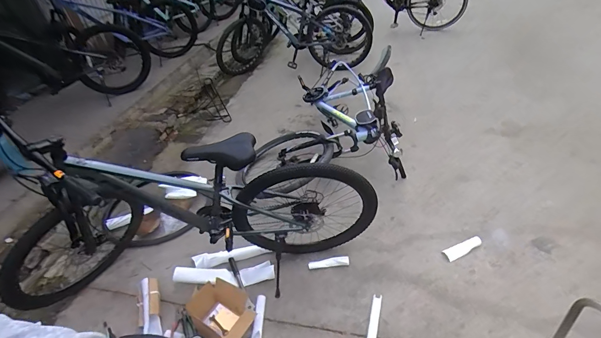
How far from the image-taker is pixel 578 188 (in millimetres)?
2100

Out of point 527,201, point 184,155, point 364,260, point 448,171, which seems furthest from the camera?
point 448,171

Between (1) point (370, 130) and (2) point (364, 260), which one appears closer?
(2) point (364, 260)

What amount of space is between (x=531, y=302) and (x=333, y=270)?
88.5 cm

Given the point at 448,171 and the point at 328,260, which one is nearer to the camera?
the point at 328,260

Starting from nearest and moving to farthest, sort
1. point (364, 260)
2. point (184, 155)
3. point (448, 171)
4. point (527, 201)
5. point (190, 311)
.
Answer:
1. point (184, 155)
2. point (190, 311)
3. point (364, 260)
4. point (527, 201)
5. point (448, 171)

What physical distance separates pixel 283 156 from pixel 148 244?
0.975 m

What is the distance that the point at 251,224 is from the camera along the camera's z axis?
171.2 centimetres

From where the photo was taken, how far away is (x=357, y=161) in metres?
2.282

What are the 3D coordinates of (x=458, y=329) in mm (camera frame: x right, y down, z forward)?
(661, 672, 1472)

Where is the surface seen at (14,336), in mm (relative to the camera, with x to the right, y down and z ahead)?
(-275, 161, 339)

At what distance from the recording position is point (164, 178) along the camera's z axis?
1.369 metres

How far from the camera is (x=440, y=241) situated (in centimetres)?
183.9

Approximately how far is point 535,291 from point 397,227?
0.676 meters

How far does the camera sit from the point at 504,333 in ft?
4.745

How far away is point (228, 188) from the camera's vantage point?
148.8 cm

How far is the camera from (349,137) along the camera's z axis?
2.244 meters

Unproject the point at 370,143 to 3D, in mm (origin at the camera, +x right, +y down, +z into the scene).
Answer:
(446, -164, 2233)

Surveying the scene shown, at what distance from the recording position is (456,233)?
1.868m

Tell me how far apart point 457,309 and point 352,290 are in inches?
18.30

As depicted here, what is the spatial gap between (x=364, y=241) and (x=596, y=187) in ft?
4.765

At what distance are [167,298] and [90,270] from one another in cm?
44.2
